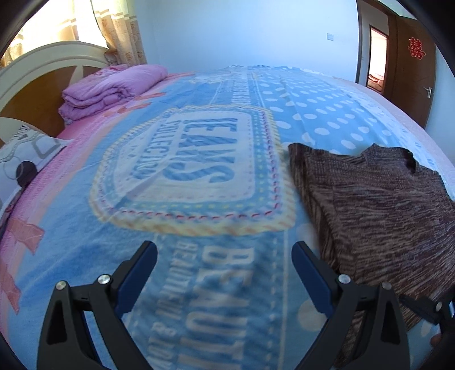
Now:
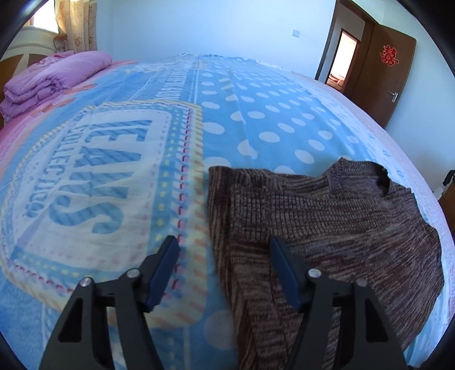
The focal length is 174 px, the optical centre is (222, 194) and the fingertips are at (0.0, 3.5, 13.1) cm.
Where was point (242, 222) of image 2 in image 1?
[313, 172]
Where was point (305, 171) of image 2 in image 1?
[349, 152]
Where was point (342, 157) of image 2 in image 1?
[375, 143]
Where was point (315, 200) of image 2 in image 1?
[356, 167]
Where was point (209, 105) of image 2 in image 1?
[275, 109]
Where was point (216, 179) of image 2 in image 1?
[294, 150]
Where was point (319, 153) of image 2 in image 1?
[359, 142]
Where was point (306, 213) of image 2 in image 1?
[351, 172]
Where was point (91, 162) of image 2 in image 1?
[195, 144]
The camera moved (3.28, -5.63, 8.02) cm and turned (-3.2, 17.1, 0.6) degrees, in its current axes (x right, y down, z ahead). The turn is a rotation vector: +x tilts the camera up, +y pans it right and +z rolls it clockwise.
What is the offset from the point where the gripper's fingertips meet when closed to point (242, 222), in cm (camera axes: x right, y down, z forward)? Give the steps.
Same point in image 1: (313, 172)
Lens distortion: significant, but it mostly cancels in the depth
Corrected for the turn = (313, 172) rotated by (3.2, -17.1, -0.6) degrees = (254, 164)
Disparity in y = 164 − 222 = -58 px
Pixels from centre = 164 − 194 = -30 px
Depth = (focal length × move down − pixels from centre × move ahead) / disparity = (174 × (-5.63) − (-30) × 8.02) / (-58) = (-979.62 − (-240.6)) / (-58) = -739.02 / (-58) = 12.7 cm
Right of the camera = (x − centre x) × depth / focal length = (242 − 222) × 12.7 / 174 = 1.5 cm
Down from the camera = (y − centre y) × depth / focal length = (222 − 194) × 12.7 / 174 = 2.0 cm
Offset = (right, down, depth) − fingertips = (1.5, 2.0, 12.7) − (0.0, 3.5, 13.1) = (1.5, -1.5, -0.4) cm
Between the fingers? maybe
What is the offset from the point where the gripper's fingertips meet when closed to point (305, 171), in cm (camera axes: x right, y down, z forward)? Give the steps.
Same point in image 1: (349, 152)
Lens distortion: too large to triangulate
Depth by eye ≈ 19.9 cm
Right of the camera ≈ 10.4 cm
Down from the camera ≈ -2.9 cm
Offset = (right, down, depth) − fingertips = (10.4, -2.9, 19.9) − (0.0, 3.5, 13.1) = (10.4, -6.4, 6.8) cm
Between the fingers? no
